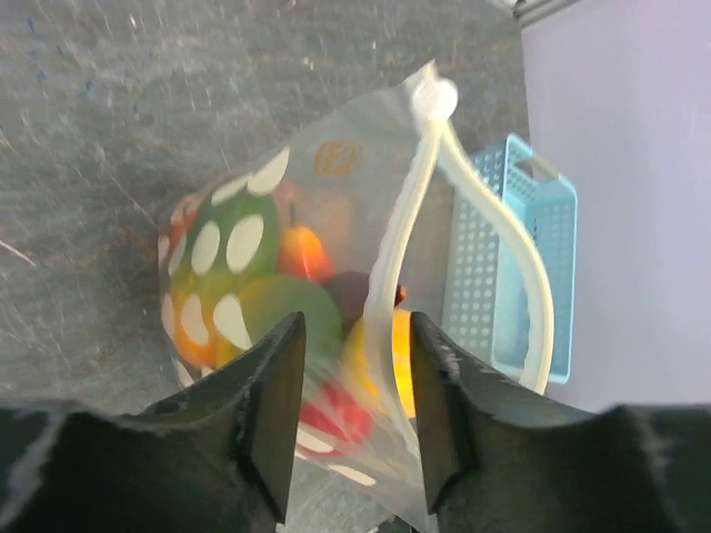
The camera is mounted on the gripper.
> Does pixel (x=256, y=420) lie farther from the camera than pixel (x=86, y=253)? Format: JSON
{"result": false}
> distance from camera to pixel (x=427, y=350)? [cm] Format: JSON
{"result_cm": 11.0}
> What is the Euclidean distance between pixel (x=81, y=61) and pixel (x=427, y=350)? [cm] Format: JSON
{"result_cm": 33.4}
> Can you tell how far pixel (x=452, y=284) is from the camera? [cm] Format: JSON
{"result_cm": 54.8}
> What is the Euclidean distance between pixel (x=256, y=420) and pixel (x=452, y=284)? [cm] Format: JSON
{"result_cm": 49.0}
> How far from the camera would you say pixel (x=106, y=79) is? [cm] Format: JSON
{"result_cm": 31.4}
